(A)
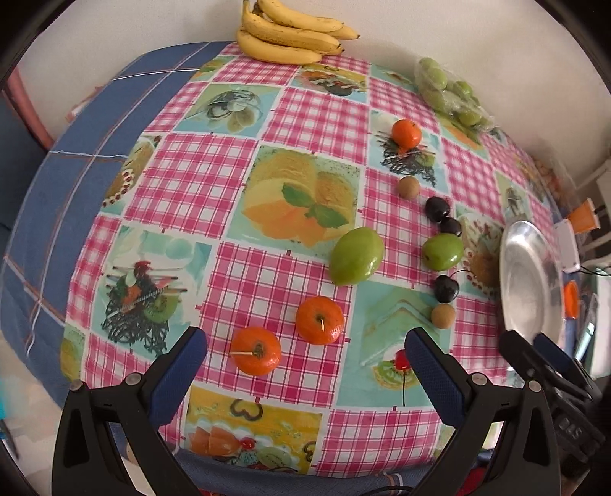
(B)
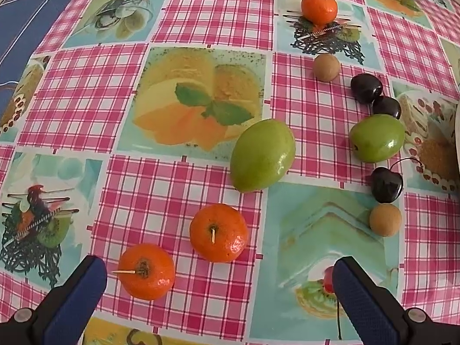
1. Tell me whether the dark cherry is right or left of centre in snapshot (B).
right
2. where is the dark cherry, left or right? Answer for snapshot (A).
right
